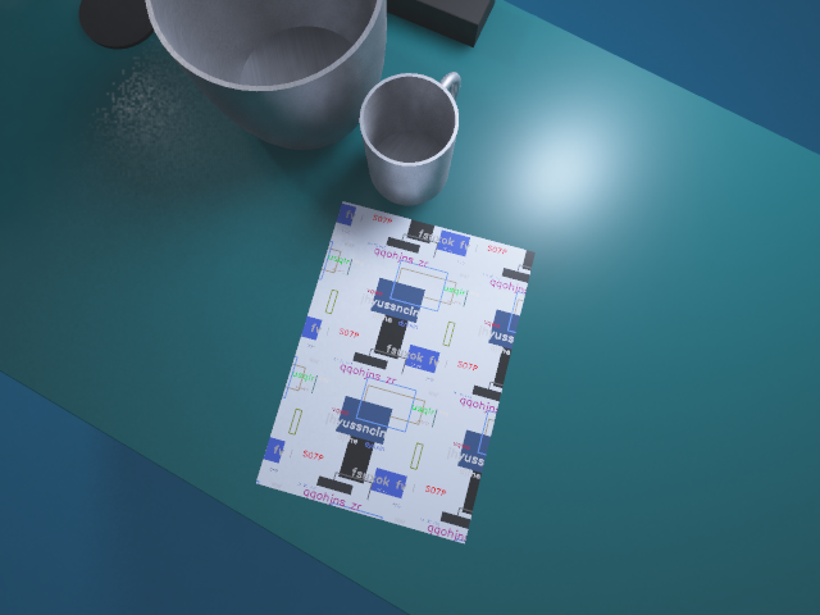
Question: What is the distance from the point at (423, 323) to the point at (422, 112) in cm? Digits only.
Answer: 21.0

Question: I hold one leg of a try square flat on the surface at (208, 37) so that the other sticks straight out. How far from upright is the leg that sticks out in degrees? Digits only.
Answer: 79

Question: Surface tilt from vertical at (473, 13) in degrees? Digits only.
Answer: 89

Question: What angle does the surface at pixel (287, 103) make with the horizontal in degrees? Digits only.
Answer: 89

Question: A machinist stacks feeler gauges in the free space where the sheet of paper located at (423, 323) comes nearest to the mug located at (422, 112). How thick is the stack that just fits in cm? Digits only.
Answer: 1.3

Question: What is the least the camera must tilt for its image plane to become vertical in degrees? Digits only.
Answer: 83

